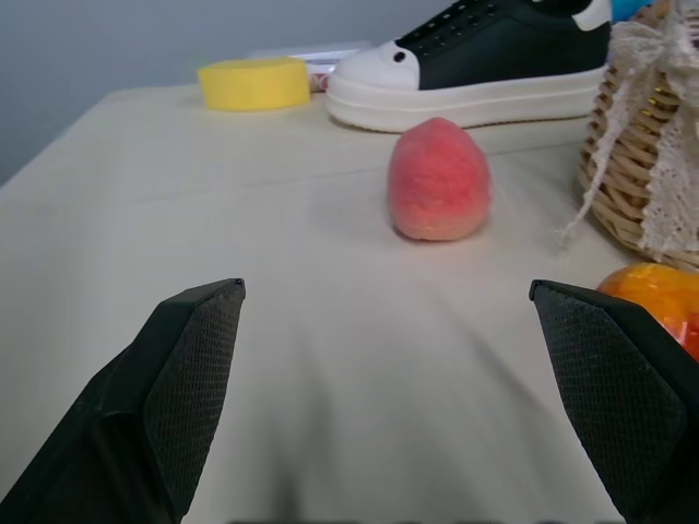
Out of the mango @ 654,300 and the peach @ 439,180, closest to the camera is the mango.
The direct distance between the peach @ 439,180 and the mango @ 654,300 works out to 11 cm.
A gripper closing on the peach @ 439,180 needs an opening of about 6 cm.
